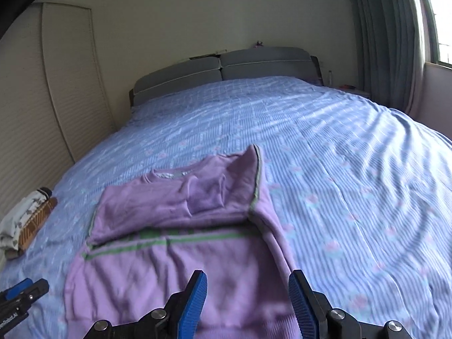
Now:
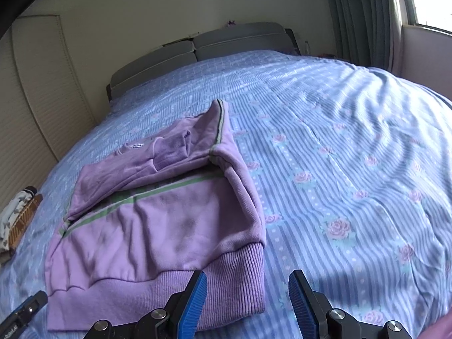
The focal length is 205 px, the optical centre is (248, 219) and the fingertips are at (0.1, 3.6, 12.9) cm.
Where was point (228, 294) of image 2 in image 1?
out of view
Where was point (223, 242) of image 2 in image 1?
[265, 309]
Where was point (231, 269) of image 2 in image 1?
[272, 335]
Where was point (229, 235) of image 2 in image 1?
[269, 302]
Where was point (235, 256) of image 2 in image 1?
[276, 325]
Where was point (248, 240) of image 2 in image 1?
[289, 312]
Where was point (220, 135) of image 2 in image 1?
[257, 191]
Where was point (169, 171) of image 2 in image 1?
[205, 220]
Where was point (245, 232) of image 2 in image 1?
[286, 305]
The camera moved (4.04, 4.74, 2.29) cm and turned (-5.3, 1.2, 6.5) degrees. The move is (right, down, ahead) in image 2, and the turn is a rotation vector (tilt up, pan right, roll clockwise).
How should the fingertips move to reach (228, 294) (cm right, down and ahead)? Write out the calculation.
In image 1: out of view, so can't triangulate
Depth ~ 13.4 cm
Right of the camera ~ -1.3 cm
Down from the camera ~ 5.1 cm
Offset = (right, down, depth) - fingertips = (-1.3, 5.1, 13.4) - (0.1, 3.6, 12.9) = (-1.4, 1.5, 0.5) cm
Would closing now pinch that exact spot? maybe
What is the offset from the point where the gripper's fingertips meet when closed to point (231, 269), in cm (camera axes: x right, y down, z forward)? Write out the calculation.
In image 1: (272, 335)
Lens distortion: too large to triangulate
Depth ~ 14.4 cm
Right of the camera = (x - centre x) * depth / focal length = (231 - 248) * 14.4 / 205 = -1.2 cm
Down from the camera = (y - centre y) * depth / focal length = (269 - 219) * 14.4 / 205 = 3.5 cm
Offset = (right, down, depth) - fingertips = (-1.2, 3.5, 14.4) - (0.1, 3.6, 12.9) = (-1.3, -0.1, 1.5) cm
Would closing now pinch that exact spot? maybe
